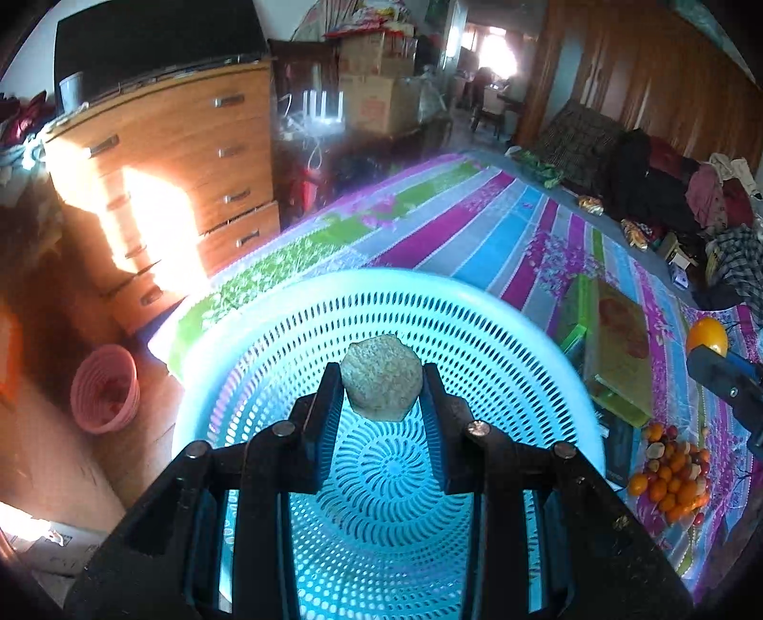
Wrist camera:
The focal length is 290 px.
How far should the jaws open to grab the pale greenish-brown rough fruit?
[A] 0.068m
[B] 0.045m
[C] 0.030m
C
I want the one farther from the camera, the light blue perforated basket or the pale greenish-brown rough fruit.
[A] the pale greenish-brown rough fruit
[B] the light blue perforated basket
B
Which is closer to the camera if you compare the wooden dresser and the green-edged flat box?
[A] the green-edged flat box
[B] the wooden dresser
A
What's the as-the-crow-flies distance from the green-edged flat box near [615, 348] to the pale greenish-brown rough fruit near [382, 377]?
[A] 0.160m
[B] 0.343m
B
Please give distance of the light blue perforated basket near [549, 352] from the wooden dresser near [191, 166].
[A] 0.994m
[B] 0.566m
A
